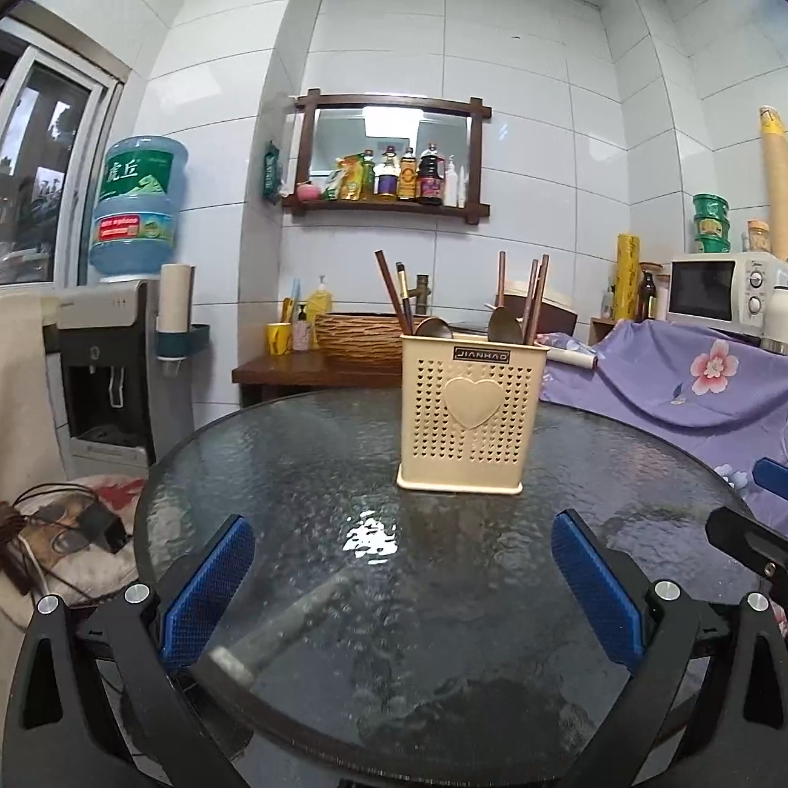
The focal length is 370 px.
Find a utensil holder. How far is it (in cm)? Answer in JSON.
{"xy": [470, 392], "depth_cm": 34.7}
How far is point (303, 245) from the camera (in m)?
1.301
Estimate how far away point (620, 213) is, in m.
1.305
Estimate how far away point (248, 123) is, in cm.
80.4
